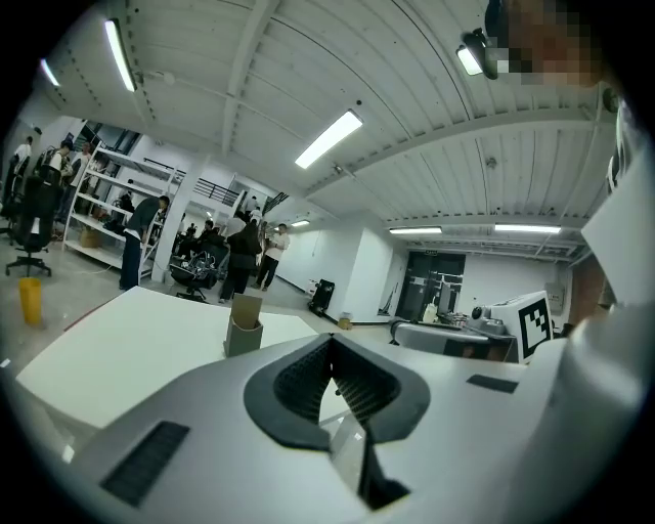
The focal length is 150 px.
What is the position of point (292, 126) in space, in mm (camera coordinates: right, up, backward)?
(-502, 1886, -1753)

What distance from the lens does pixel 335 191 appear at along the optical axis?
323.4 centimetres

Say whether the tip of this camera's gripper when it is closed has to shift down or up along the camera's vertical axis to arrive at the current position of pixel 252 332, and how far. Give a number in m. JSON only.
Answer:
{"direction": "down", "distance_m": 0.130}

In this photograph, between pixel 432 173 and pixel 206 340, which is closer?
pixel 206 340

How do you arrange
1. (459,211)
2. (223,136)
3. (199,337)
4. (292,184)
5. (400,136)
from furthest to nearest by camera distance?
(292,184)
(459,211)
(223,136)
(400,136)
(199,337)

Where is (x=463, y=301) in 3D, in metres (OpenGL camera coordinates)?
(3.701, -1.145, -3.359)

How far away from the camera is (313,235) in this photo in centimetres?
488.9

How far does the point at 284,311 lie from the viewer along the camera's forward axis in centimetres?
311.8

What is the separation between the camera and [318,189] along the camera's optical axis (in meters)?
3.016

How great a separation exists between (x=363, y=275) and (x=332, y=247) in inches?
45.40

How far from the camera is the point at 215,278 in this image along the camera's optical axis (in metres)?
1.867

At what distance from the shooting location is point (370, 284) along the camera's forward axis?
12.646 feet

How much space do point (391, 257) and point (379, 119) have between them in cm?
371.1

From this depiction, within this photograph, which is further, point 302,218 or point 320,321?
point 302,218

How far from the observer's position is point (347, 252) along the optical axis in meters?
3.699

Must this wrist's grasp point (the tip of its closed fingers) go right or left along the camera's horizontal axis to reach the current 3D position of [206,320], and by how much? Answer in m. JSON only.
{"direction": "left", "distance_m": 0.451}

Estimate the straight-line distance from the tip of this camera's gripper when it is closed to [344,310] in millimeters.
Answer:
3527

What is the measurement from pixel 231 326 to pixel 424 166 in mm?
2657

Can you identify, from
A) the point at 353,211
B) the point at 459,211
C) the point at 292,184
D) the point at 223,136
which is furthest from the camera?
the point at 353,211

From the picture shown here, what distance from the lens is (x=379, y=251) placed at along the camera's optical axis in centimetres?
391.3

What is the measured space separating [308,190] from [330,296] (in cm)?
255.3

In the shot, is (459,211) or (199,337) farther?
(459,211)

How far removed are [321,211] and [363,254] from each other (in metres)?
1.553

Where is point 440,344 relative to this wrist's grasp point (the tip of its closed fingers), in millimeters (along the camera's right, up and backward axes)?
(109, -35, -18)

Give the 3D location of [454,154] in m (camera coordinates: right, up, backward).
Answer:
(1.596, 1.331, -1.383)

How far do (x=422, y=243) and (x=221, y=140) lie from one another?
17.818 ft

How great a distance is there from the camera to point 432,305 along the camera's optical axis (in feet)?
4.301
